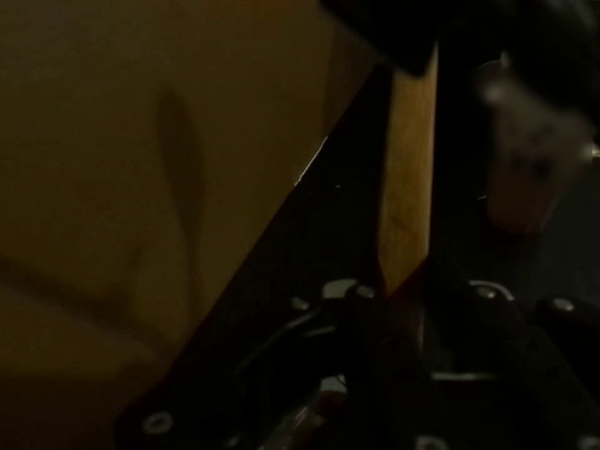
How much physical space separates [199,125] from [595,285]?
0.377 m

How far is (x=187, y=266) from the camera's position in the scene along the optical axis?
395 millimetres

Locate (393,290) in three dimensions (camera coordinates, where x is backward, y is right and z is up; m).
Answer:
(-0.151, 0.031, -0.022)

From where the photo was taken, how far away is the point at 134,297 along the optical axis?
341mm

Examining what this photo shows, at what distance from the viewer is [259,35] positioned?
0.415m

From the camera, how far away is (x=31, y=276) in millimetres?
260

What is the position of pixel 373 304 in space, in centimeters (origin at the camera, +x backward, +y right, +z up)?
(-12.1, 1.9, -2.1)

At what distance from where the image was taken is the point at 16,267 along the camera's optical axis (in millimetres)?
251

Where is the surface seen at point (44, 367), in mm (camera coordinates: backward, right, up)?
(-282, -154, -87)

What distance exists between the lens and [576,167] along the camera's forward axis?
397mm

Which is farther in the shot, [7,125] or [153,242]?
[153,242]

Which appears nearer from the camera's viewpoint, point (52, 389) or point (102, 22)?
point (102, 22)

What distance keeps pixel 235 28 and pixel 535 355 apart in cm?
35.8

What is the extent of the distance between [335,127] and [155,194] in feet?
1.183

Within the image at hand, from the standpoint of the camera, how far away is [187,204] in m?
0.374

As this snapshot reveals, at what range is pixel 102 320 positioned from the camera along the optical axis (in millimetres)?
318

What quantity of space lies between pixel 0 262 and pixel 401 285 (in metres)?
0.209

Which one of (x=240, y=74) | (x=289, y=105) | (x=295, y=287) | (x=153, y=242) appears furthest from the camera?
(x=289, y=105)

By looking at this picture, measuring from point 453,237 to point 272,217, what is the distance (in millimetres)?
200

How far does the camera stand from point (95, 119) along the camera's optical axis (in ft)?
0.897

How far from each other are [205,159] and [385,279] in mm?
262

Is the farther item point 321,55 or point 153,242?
point 321,55

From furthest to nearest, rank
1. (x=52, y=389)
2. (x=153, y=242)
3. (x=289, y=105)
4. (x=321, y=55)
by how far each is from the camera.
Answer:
(x=321, y=55) > (x=289, y=105) > (x=153, y=242) > (x=52, y=389)
